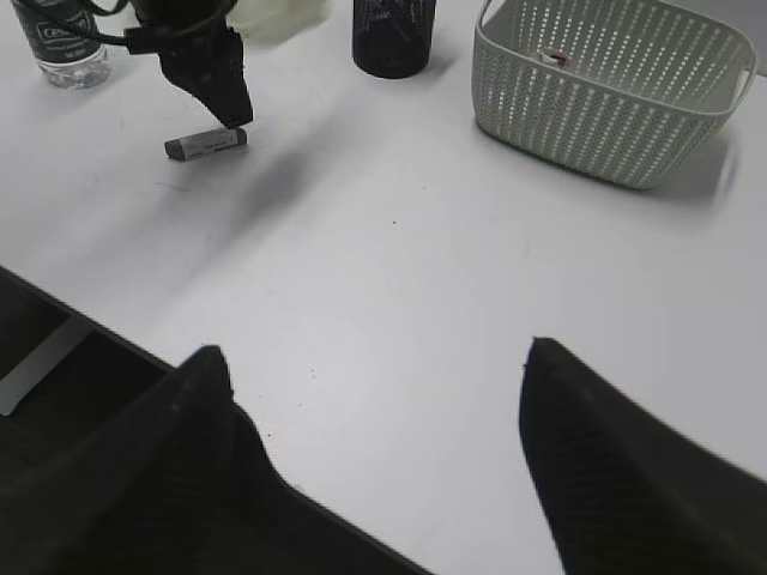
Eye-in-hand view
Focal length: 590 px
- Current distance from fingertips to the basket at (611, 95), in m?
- The basket at (611, 95) is 0.372 meters away.
